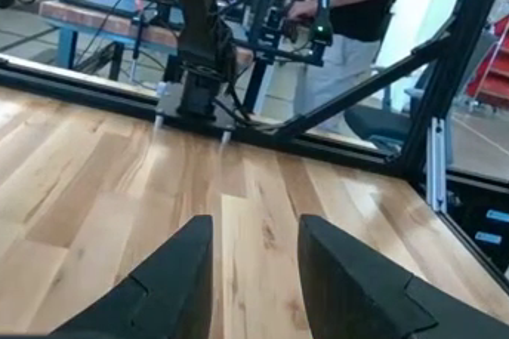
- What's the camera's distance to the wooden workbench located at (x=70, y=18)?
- Approximately 1757 mm
